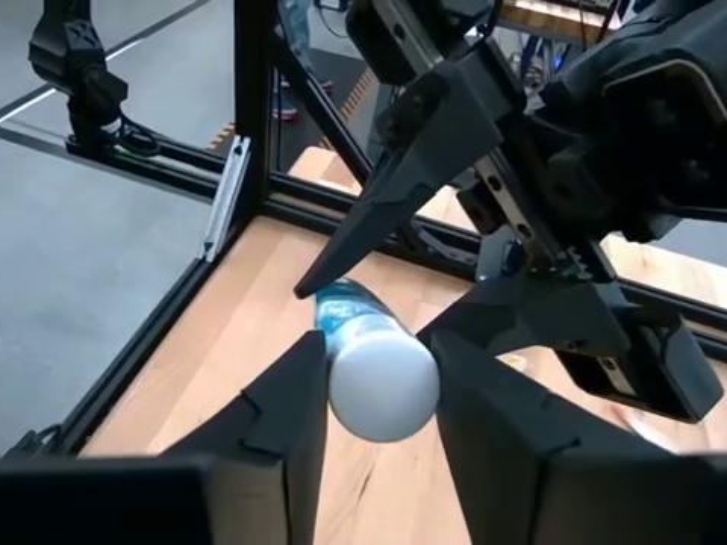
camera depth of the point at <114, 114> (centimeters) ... 64.4
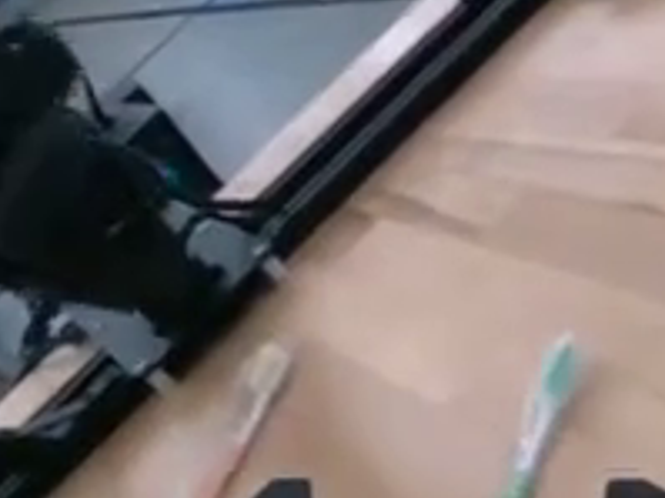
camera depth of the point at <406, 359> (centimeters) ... 57.4
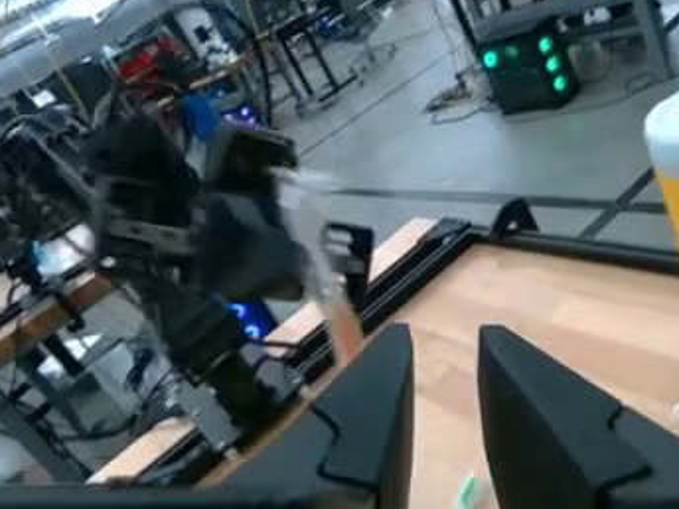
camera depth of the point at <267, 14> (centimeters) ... 594.4
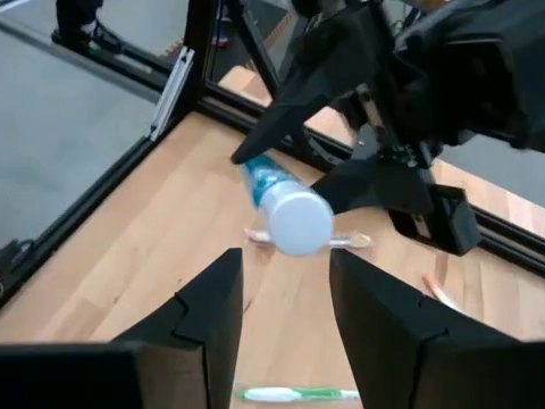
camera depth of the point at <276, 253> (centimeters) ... 51.1
